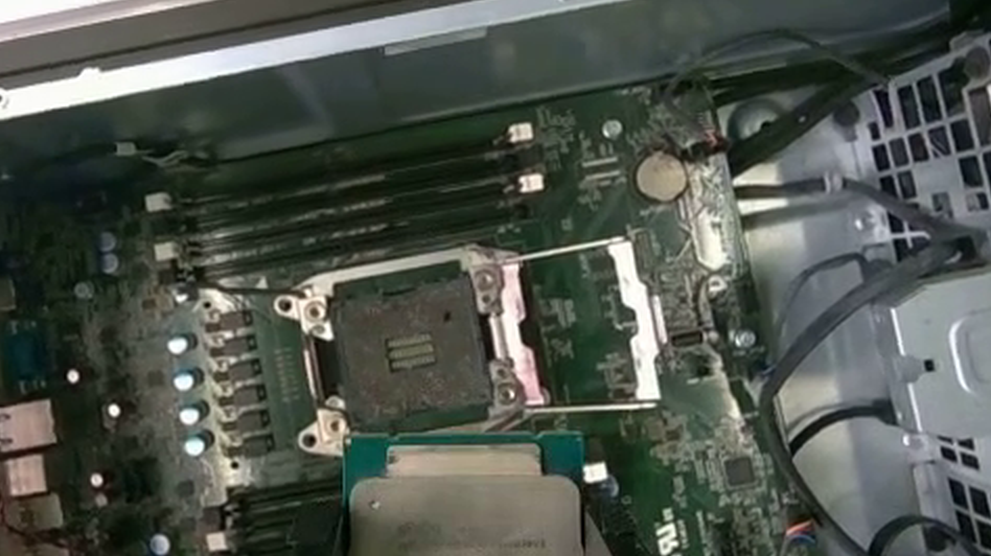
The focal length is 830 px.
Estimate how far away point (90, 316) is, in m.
0.34
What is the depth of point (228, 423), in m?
0.34
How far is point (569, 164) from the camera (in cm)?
34.4
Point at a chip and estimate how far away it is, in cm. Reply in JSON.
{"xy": [410, 345], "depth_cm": 33.6}
